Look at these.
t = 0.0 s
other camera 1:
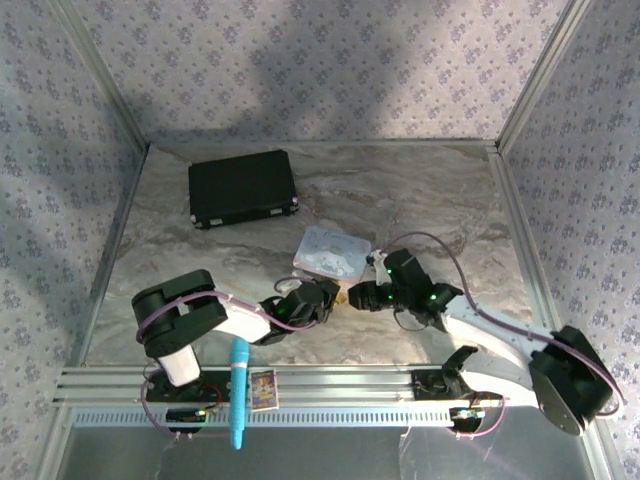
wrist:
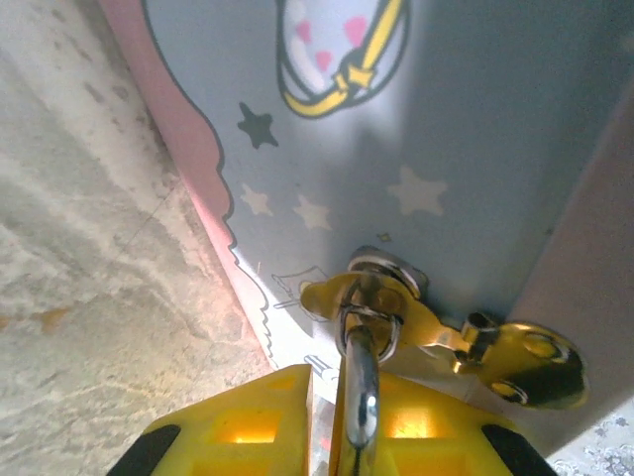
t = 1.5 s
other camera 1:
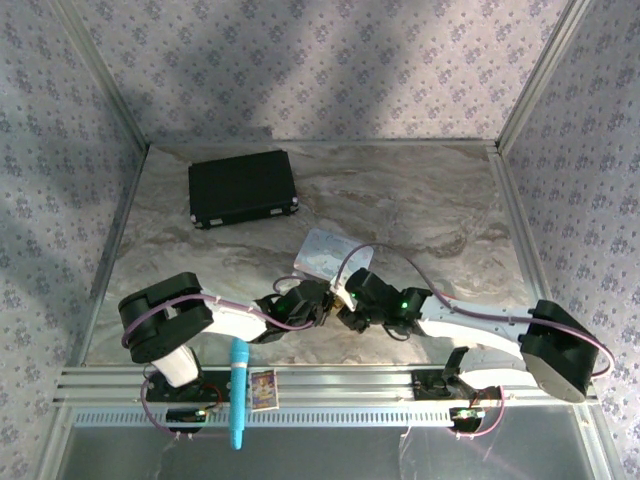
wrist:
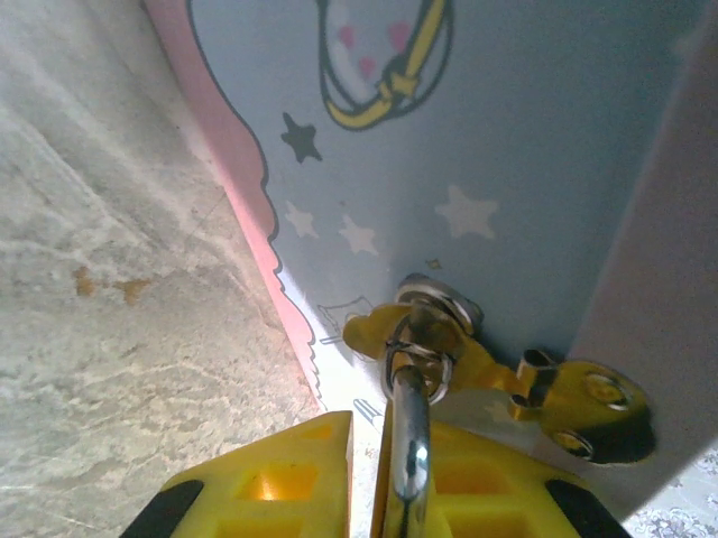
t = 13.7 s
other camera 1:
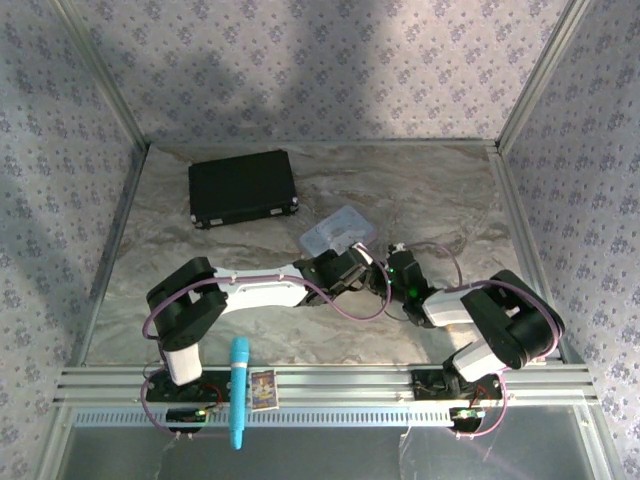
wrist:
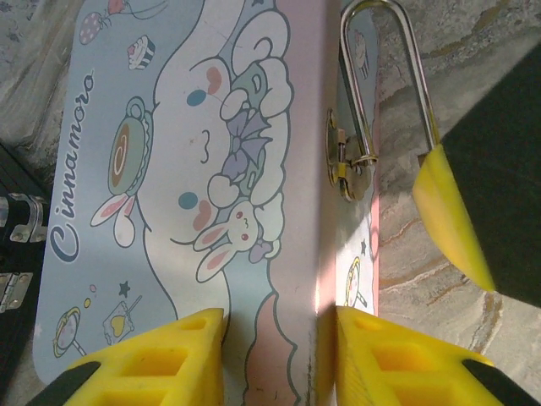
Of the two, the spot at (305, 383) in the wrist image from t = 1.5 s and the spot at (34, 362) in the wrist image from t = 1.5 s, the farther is the spot at (305, 383) in the wrist image from t = 1.5 s.
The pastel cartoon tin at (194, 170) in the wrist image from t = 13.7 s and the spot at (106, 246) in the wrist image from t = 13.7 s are 1.9 inches apart.
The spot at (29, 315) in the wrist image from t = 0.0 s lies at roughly 2.3 inches from the camera.
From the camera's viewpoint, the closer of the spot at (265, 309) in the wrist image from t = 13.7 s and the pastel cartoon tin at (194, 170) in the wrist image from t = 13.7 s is the spot at (265, 309) in the wrist image from t = 13.7 s.
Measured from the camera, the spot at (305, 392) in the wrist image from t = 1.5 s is 5.0 inches away.
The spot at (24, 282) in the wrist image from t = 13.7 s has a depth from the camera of 9.7 inches.
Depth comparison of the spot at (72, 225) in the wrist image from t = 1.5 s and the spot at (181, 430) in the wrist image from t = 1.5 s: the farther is the spot at (181, 430) in the wrist image from t = 1.5 s.
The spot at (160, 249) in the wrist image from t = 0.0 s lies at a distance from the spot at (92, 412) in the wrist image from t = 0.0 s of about 1.3 inches.
